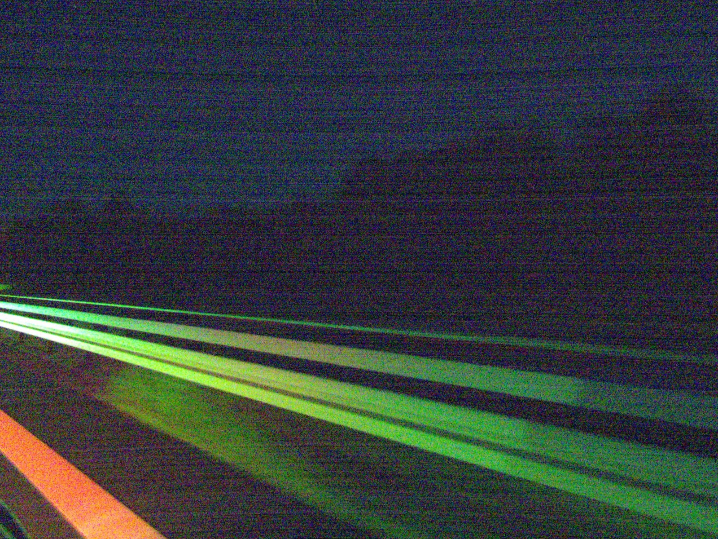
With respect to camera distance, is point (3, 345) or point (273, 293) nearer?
point (3, 345)

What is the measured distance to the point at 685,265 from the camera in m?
20.9

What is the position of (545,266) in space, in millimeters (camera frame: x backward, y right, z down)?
(-25210, 10216, -147)

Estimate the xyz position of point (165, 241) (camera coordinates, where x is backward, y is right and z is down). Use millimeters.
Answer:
(-53944, -23873, -3302)

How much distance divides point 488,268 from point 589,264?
5.66 m

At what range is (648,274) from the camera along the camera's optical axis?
69.9 ft

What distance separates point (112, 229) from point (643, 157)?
62.2 m

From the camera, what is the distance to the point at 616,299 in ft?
72.3

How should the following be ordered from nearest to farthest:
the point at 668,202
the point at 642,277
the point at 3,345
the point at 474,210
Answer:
the point at 3,345, the point at 642,277, the point at 668,202, the point at 474,210

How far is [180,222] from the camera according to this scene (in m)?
53.4

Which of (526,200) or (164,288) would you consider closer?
(526,200)

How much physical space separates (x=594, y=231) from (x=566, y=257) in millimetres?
1871

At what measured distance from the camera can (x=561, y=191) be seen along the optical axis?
27.2m

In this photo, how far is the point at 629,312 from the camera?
63.2 feet

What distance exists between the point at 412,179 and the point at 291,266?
13.1 m

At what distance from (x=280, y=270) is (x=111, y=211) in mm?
43278

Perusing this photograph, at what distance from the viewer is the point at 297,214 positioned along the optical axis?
40879 millimetres

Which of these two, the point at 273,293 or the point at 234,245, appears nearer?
the point at 273,293

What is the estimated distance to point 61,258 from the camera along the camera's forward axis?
73610mm

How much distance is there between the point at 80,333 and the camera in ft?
38.9

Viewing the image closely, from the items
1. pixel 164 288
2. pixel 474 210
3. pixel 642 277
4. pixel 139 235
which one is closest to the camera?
pixel 642 277

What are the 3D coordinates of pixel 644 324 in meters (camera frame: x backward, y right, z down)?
(-18.60, 11.38, 2.16)

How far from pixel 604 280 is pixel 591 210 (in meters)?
4.58
